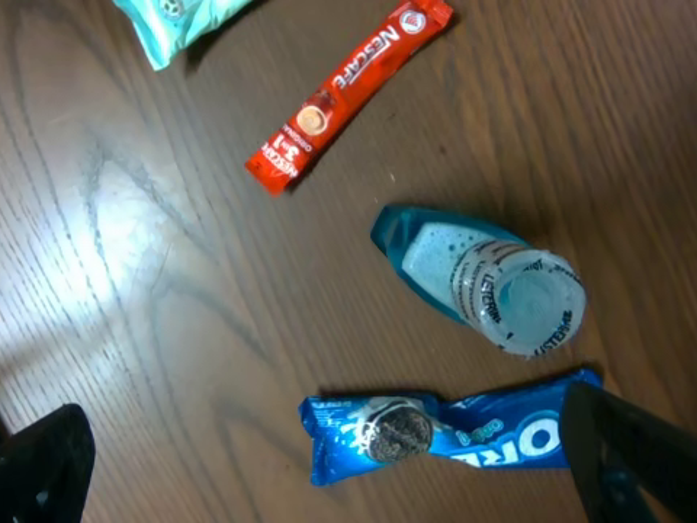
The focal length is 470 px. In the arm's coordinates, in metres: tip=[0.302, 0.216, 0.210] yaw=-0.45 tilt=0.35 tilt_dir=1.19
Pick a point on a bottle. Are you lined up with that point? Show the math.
Bottle: at (482, 276)
Spot straight below the gripper: (321, 286)
Gap right in the picture ≈ 0.048 m
Gap up in the picture ≈ 0.027 m
Picture right, in the arm's axes = (cos(yaw), sin(yaw)) = (cos(-0.45), sin(-0.45)) = (0.900, -0.435)
Picture up, in the arm's axes = (-sin(yaw), cos(yaw)) = (0.435, 0.900)
Move = gap right × picture right + gap up × picture up = 0.048 × (0.900, -0.435) + 0.027 × (0.435, 0.900) = (0.055, 0.003) m
Goal = tip + move = (0.302, 0.216) + (0.055, 0.003) = (0.357, 0.219) m
Distance to move = √(0.055² + 0.003²) = 0.055 m
Lined up (within 0.02 m)? 0.055 ≥ 0.02, so no
